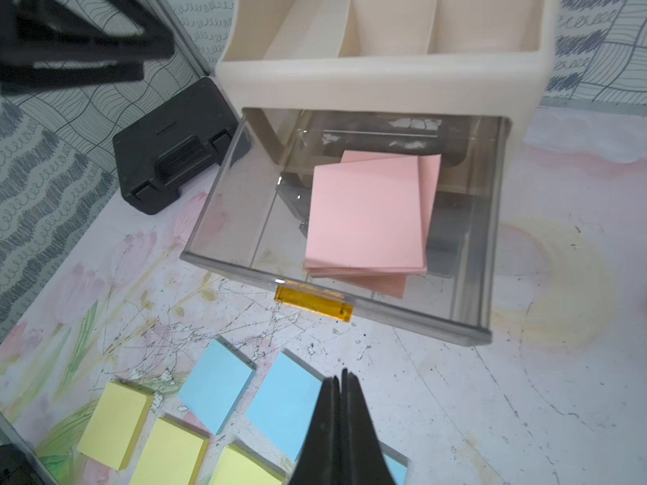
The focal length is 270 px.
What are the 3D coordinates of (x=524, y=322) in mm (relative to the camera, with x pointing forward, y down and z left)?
(296, 83, -226)

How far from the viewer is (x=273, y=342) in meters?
0.367

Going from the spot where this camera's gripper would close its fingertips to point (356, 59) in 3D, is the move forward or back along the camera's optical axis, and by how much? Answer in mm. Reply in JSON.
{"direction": "forward", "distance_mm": 58}

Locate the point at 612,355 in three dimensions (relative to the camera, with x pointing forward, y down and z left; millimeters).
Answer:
(263, 107, -293)

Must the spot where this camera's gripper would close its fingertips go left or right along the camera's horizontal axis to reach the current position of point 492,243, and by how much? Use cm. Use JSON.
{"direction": "right", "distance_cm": 7.6}

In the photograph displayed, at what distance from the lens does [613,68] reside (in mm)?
352

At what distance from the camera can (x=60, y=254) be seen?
579mm

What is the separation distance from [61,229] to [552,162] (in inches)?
34.29

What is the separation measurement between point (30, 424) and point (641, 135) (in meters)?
0.933

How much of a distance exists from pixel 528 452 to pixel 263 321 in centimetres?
31.7

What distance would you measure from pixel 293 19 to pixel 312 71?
10.9 centimetres

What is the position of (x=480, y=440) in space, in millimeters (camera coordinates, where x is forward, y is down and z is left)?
(268, 184, -158)

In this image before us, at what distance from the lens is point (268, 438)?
0.313 metres

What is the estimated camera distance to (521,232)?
1.096ft

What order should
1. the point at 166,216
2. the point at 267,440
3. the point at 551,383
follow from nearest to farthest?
the point at 551,383, the point at 267,440, the point at 166,216

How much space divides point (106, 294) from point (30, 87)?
402 mm

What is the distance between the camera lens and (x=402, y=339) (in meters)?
0.324

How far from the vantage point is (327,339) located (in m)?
0.349

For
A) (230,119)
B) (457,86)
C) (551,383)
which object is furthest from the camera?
(230,119)

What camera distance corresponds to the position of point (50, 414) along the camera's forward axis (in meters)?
0.417

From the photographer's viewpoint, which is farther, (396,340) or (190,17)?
(190,17)

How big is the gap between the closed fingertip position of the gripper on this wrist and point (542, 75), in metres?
0.160

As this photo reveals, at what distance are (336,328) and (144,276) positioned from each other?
34.6 centimetres

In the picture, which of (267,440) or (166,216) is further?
(166,216)

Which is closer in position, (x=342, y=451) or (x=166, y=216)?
(x=342, y=451)

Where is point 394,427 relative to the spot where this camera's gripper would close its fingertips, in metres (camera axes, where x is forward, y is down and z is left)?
(0.196, 0.136, -0.072)

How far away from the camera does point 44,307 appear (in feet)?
1.676
